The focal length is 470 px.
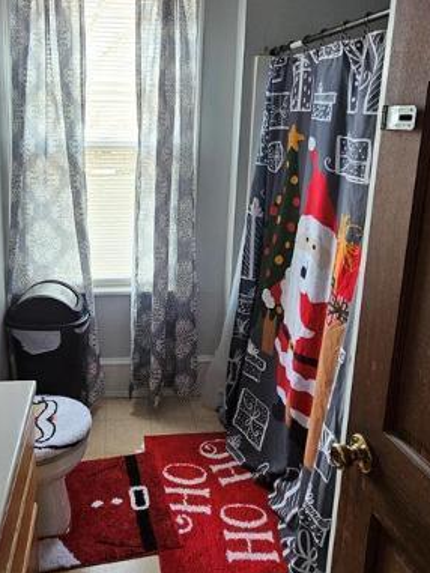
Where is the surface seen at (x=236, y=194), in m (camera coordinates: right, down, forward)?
(0.10, -0.50, 2.42)

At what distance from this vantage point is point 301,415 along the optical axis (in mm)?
1954

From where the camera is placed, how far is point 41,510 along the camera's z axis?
181 cm

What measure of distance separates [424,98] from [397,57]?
0.43 ft

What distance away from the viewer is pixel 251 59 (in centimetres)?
218

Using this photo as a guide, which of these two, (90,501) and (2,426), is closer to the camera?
(2,426)

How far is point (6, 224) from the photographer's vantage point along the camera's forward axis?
2.22 m

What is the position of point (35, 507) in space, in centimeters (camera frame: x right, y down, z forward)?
(-54, 63, 143)

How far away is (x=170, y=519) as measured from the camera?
2020mm

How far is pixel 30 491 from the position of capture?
4.41 ft

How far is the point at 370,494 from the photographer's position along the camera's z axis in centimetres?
104

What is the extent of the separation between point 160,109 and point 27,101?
0.65 metres

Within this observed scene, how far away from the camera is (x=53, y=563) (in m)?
1.79

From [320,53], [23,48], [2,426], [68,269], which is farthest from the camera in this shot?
[68,269]

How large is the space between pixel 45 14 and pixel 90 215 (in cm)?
103

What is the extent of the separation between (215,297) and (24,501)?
164 cm

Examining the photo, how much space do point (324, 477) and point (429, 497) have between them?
35.3 inches

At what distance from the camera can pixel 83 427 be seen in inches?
68.7

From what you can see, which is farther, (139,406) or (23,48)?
(139,406)

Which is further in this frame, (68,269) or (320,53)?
(68,269)

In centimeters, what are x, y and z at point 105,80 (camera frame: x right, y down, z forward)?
(-56, -106, 219)

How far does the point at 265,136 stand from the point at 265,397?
3.88ft

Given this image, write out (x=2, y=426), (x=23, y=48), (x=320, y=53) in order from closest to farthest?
(x=2, y=426)
(x=320, y=53)
(x=23, y=48)
